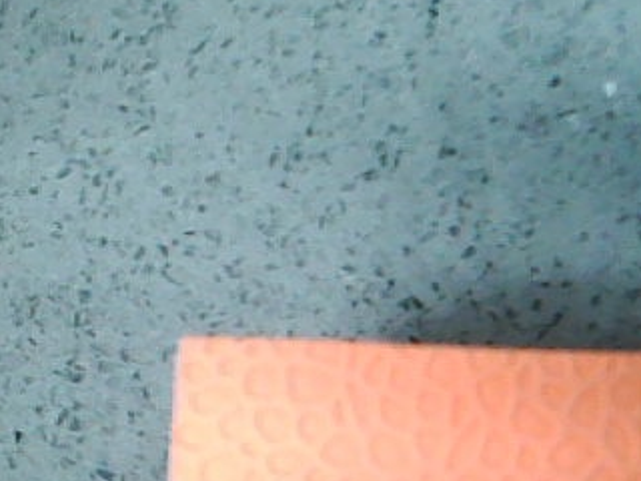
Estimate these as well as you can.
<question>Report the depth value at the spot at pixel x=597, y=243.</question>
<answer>About 0.18 metres</answer>
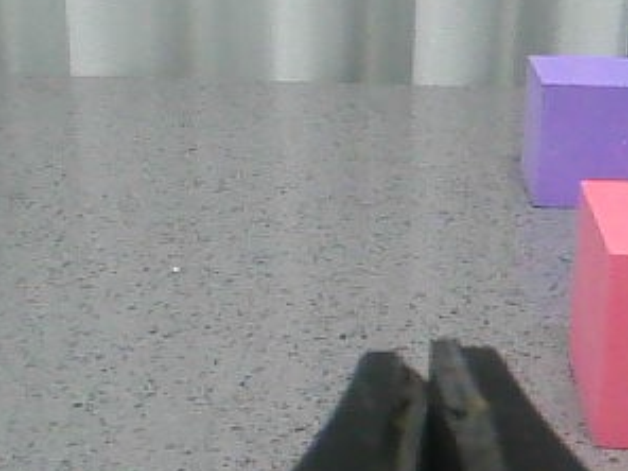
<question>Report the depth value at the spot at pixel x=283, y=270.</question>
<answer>About 0.42 metres</answer>
